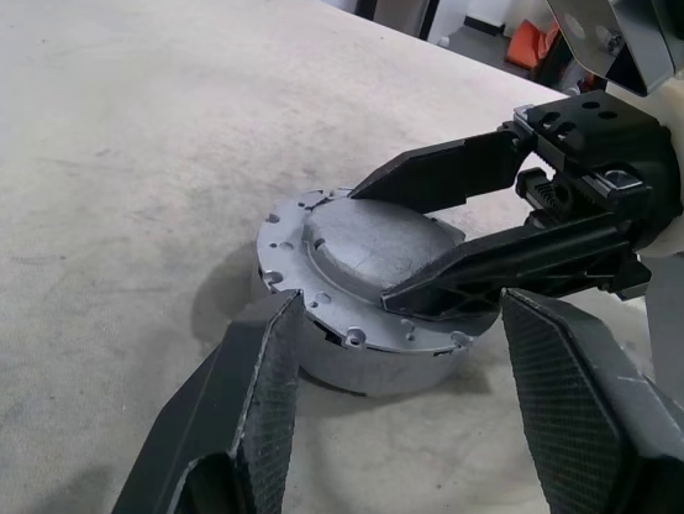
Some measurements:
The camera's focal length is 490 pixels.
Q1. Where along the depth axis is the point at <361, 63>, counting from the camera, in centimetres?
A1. Somewhere near 42.0 cm.

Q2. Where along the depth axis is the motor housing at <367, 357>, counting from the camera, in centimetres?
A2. Somewhere near 14.1 cm.

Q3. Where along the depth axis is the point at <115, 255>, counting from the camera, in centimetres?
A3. Somewhere near 18.7 cm.

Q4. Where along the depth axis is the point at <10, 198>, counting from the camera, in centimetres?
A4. Somewhere near 19.8 cm.

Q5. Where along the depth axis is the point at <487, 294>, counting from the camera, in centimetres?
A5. Somewhere near 14.1 cm.

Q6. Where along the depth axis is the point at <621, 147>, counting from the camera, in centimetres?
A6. Somewhere near 14.5 cm.

